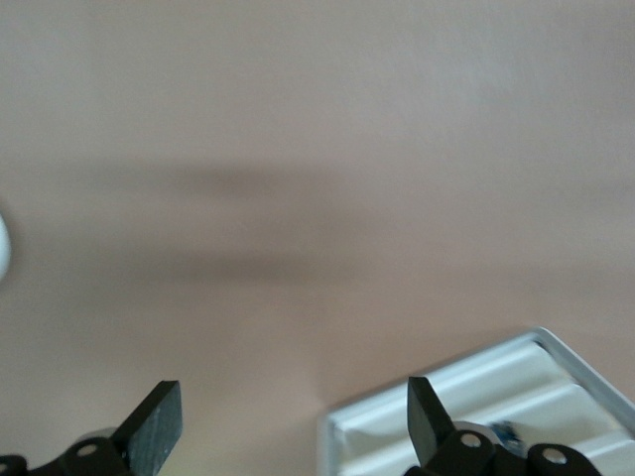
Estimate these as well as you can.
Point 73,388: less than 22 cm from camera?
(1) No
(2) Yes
1
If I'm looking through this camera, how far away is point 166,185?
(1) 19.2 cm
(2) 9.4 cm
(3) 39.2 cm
3
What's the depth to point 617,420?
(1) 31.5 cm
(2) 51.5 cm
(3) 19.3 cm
1
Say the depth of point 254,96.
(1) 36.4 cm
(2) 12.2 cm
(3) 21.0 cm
1
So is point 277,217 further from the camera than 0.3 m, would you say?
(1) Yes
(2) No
1
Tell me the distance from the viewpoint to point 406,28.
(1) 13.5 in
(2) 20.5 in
1
